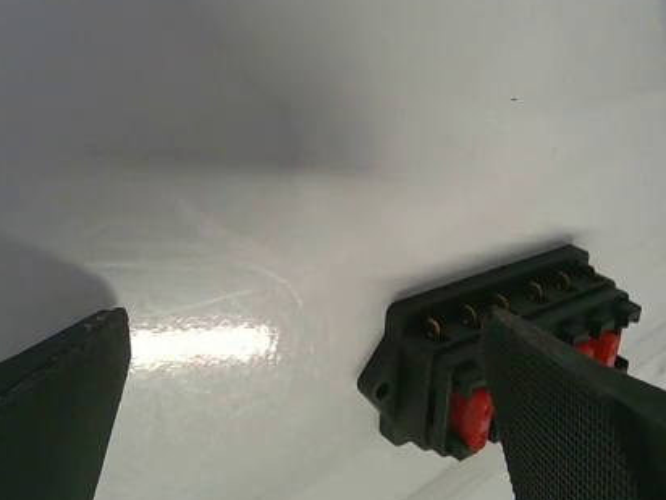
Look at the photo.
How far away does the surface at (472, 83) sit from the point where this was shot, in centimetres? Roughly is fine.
roughly 19 centimetres
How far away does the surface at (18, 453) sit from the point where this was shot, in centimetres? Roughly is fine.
roughly 9 centimetres
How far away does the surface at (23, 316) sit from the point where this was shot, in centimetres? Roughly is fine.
roughly 14 centimetres
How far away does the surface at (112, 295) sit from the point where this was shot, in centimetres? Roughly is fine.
roughly 15 centimetres
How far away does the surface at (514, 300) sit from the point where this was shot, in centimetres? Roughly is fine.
roughly 22 centimetres
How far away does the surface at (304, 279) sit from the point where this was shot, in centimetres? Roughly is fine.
roughly 18 centimetres
